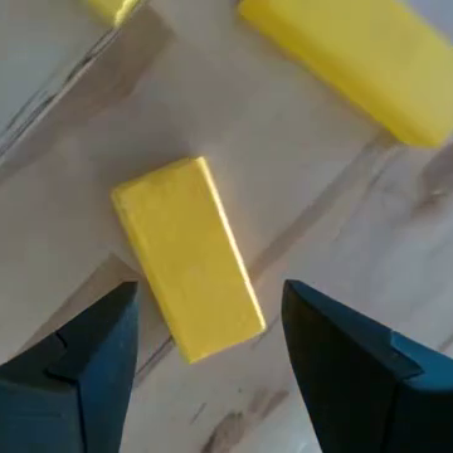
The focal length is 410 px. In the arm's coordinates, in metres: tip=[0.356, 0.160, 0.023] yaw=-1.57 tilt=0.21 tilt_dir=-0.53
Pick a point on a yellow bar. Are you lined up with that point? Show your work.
Yellow bar: pixel (188, 257)
Where the gripper would land: (205, 279)
Offset right in the image ≈ -0.005 m
Offset up in the image ≈ 0.008 m
Image right, in the arm's axes = (cos(yaw), sin(yaw)) = (cos(-1.57), sin(-1.57)) = (0.001, -1.000)
Image up, in the arm's axes = (-sin(yaw), cos(yaw)) = (1.000, 0.001)
Move = offset right · image right + offset up · image up = -0.005 · (0.001, -1.000) + 0.008 · (1.000, 0.001) = (0.008, 0.005) m
Target = tip + move = (0.356, 0.160) + (0.008, 0.005) = (0.364, 0.165) m
Length of the move = √(0.008² + 0.005²) = 0.009 m
Lined up (within 0.02 m)? 0.009 < 0.02, so yes
